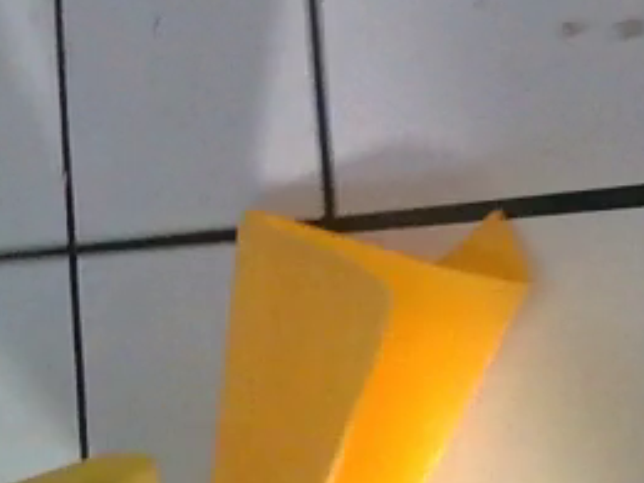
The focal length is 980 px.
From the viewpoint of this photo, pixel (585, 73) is 6.8 in away.
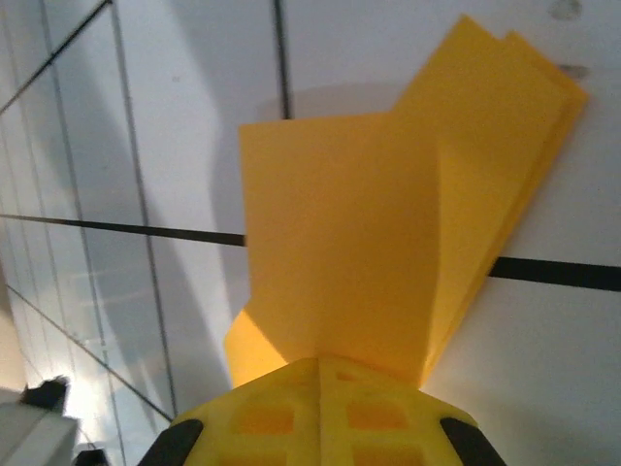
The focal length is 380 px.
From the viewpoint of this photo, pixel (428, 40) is 2.8 in away.
